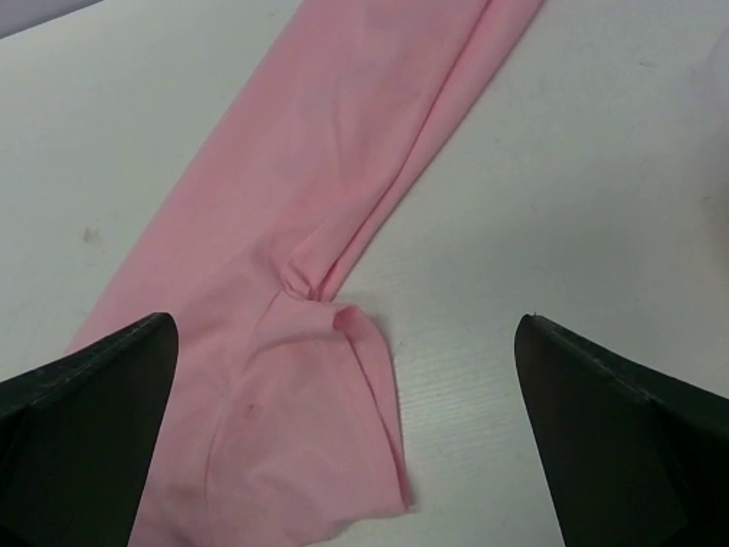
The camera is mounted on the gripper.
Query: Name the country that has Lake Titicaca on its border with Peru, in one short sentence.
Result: Bolivia shares Lake Titicaca with Peru.
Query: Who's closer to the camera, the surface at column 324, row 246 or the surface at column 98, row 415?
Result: the surface at column 98, row 415
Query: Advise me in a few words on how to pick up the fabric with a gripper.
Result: Pinch a raised fold and lift gently.
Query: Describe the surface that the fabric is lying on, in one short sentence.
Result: It is a plain, flat, whitish surface with a few faint marks.
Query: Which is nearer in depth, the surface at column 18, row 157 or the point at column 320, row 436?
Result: the point at column 320, row 436
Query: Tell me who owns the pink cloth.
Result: Can't tell from the photo.
